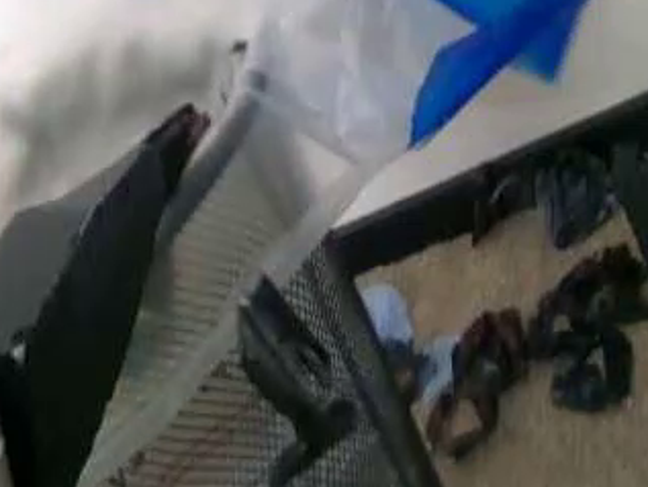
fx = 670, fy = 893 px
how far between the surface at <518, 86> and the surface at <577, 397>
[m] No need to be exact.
Looks like 0.20 m.
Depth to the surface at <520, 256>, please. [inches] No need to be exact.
That's 23 in.
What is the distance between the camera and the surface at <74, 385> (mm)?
Somewhere near 96 mm.
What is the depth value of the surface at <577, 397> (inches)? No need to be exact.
Around 19 in.
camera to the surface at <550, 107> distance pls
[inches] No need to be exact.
Estimated at 22 in.
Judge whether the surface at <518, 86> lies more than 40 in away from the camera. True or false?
false
